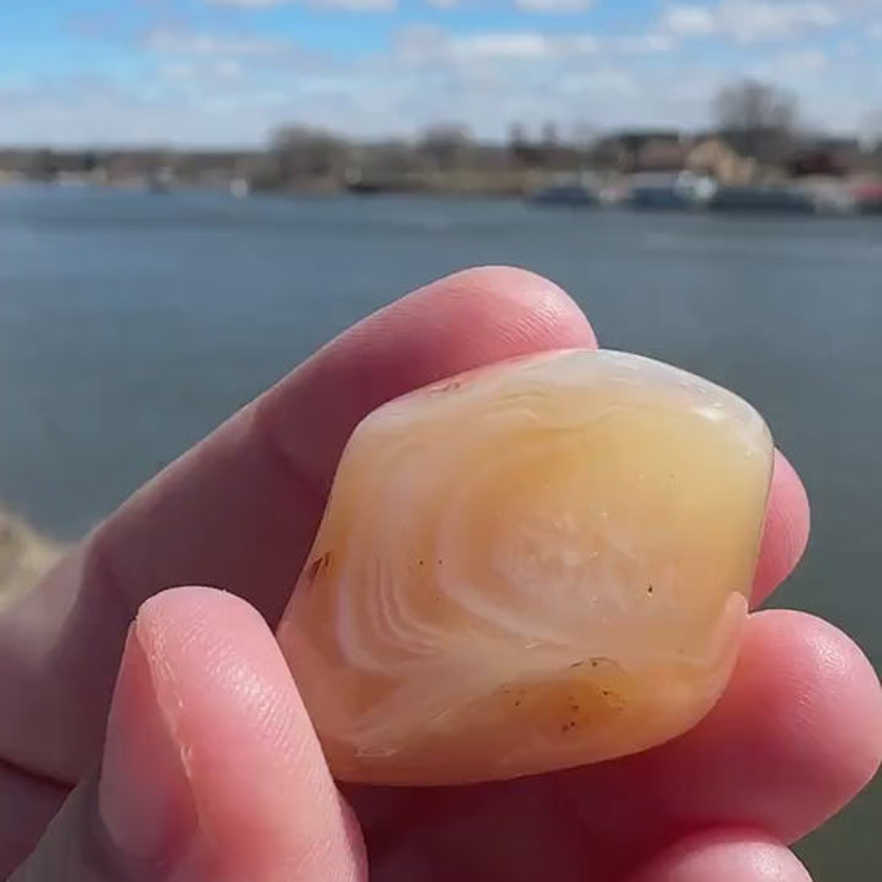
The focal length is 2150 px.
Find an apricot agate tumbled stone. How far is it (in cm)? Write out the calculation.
Pixel: (530, 568)
Edges: (313, 712), (760, 419)
Size in the image = √((760 - 313)² + (712 - 419)²) = 534 px
Actual size ≈ 4.6 cm
Depth = focal length × actual size / size in the image = 2150 × 4.6 / 534 = 18.5 cm
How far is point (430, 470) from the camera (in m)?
0.186
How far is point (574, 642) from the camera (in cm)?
18.2
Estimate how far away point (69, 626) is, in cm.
24.4
